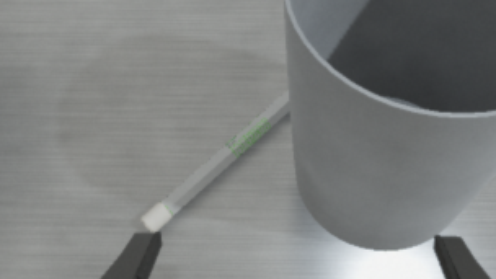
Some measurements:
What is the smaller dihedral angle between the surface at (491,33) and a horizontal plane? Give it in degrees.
89
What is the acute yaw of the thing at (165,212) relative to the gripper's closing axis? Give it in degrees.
47
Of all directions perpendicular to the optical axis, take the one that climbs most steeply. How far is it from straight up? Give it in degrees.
62
